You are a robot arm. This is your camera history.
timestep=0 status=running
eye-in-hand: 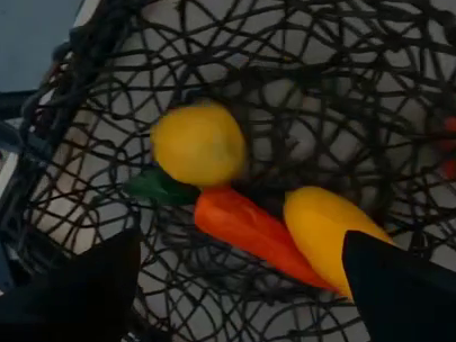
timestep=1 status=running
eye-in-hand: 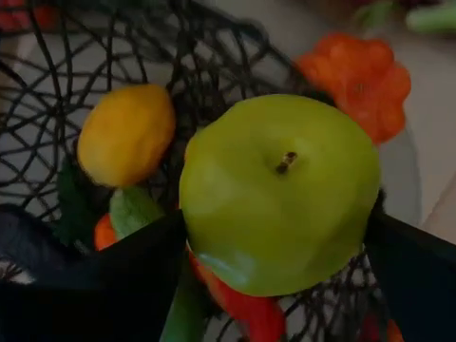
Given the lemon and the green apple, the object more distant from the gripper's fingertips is the lemon.
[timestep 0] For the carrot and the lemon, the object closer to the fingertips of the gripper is the lemon.
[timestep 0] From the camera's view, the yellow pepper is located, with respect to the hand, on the right.
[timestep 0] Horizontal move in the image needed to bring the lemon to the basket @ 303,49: right.
